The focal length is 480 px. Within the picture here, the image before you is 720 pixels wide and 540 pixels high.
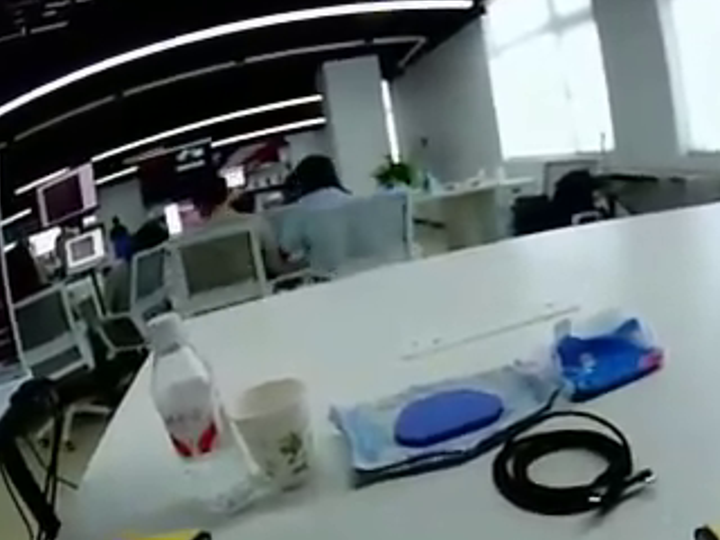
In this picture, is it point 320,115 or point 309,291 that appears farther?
point 320,115

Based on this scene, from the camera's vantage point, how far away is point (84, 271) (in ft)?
10.191

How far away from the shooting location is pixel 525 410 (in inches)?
16.41

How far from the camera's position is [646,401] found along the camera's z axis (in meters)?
0.392

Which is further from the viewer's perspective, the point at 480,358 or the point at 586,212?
the point at 586,212

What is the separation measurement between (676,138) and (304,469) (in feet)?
10.198

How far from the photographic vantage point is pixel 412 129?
666.3 cm

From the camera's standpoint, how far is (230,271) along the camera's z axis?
2.217m

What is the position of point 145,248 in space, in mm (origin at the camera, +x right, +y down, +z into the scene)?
(-1309, -163, 2695)

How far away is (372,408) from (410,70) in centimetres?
663.2

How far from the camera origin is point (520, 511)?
0.301 metres

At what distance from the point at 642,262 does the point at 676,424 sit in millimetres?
599

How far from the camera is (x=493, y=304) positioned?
0.777 metres

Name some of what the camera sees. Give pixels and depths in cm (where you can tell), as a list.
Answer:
- blue pouch [608, 354]: 47.5 cm
- coiled black cable [568, 462]
- blue cloth [448, 419]: 43.1 cm
- bottle [187, 392]: 35.9 cm
- paper cup [275, 430]: 38.1 cm

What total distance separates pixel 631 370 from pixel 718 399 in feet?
0.346

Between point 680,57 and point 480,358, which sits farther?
point 680,57

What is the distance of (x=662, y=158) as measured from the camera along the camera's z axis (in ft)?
8.702

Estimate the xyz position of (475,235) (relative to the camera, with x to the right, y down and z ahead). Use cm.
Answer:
(90.8, -28.5, 369.9)
